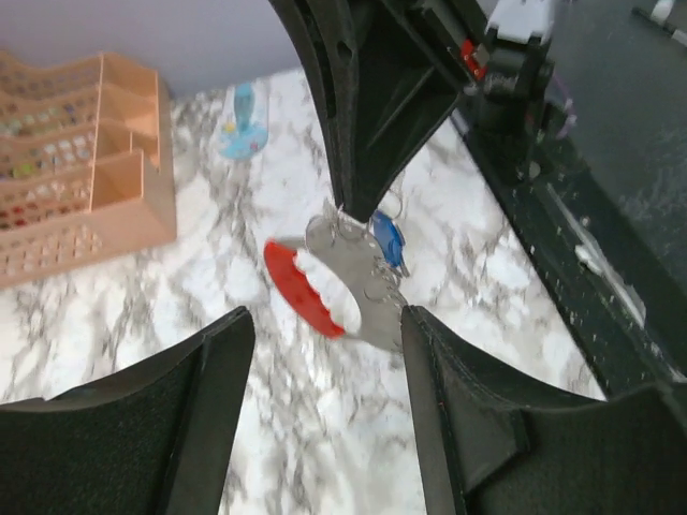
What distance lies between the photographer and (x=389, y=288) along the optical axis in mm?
254

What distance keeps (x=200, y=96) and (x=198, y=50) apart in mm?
72

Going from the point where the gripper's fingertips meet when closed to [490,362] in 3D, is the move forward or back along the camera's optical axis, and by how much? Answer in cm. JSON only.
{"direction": "back", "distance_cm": 5.7}

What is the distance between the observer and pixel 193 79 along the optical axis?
2.378ft

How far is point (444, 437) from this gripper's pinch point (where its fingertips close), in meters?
0.069

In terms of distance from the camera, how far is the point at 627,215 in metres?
0.500

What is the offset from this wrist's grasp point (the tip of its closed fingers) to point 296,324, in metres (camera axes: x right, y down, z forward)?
(-0.050, 0.051, 0.326)

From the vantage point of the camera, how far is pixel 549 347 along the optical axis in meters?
0.434

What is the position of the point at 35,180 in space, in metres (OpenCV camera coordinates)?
(-0.400, -0.106, 0.534)

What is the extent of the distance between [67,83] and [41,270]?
33.4cm

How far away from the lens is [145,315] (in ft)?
1.606

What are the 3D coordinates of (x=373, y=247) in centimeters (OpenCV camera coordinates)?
(1.4, -0.9, 23.8)

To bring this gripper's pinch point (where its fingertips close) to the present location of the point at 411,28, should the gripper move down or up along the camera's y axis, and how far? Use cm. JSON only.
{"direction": "up", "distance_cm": 11.5}

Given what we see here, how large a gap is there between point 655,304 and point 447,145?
323mm

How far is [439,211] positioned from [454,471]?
486 millimetres

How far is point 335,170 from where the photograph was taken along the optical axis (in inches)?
8.22

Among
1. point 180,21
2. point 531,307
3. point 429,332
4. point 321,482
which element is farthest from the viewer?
point 180,21

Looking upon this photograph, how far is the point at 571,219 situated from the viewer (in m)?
0.506

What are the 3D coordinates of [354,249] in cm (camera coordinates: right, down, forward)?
(0.4, -0.8, 24.0)

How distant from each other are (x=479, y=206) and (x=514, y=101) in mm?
131

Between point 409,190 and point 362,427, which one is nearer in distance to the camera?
point 362,427

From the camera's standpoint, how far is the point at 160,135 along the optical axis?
1.974ft

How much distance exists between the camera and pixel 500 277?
0.490 m

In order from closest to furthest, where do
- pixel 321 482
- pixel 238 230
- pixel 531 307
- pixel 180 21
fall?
1. pixel 321 482
2. pixel 531 307
3. pixel 238 230
4. pixel 180 21

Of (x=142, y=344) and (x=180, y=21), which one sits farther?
(x=180, y=21)

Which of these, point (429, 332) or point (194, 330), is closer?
point (429, 332)

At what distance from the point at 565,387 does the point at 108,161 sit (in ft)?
1.915
